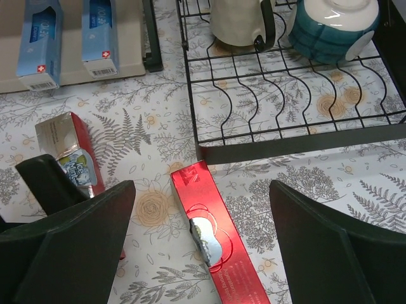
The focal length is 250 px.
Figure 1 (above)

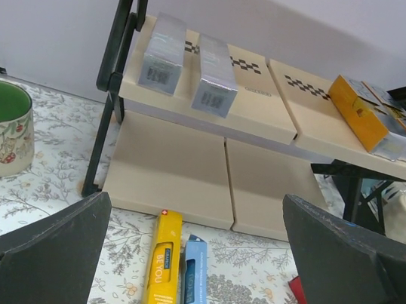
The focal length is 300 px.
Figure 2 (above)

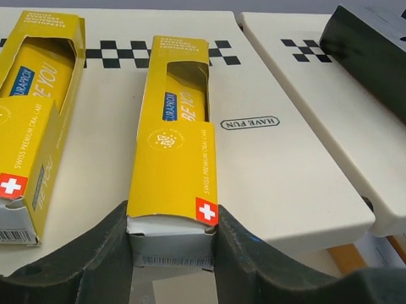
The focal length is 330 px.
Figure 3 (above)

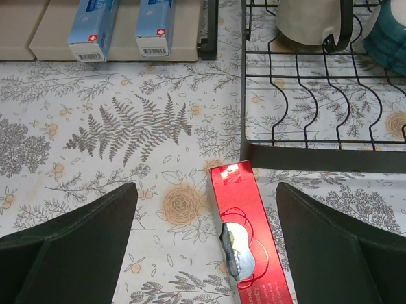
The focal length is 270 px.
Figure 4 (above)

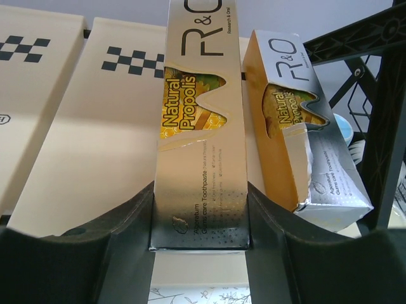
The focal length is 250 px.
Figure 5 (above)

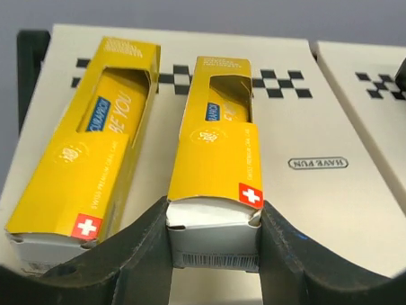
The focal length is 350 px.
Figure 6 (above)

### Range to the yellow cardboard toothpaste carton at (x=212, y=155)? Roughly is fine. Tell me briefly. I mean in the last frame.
6 inches or so.

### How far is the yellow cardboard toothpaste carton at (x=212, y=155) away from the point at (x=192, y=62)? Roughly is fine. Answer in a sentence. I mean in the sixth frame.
The distance is about 7 inches.

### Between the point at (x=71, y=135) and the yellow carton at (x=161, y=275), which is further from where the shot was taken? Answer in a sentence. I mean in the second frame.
That's the point at (x=71, y=135).

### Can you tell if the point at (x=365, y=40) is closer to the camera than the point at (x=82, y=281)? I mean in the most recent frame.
No.

